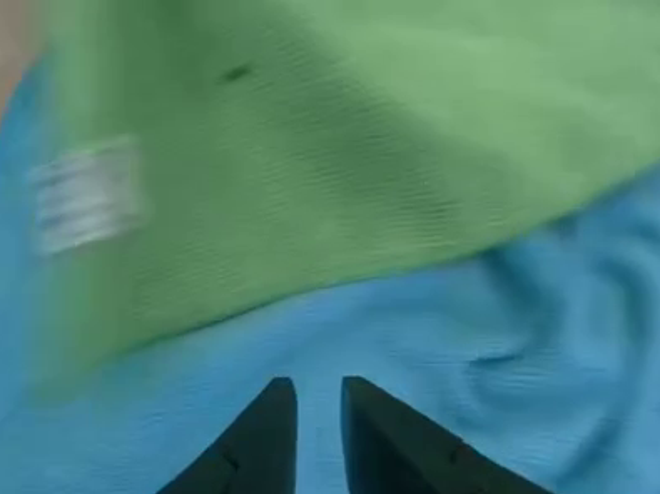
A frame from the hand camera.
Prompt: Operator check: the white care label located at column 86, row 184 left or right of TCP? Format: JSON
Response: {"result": "left"}

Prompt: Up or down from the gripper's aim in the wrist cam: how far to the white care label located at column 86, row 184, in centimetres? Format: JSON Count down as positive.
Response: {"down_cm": -3.1}

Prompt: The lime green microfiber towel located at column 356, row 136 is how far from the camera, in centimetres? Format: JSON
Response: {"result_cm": 17.5}

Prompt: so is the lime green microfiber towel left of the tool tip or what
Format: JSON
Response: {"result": false}

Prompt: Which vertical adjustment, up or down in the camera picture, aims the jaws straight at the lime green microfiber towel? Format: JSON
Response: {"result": "up"}

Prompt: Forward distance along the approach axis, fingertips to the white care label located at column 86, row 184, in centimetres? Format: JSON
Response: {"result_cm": 7.4}

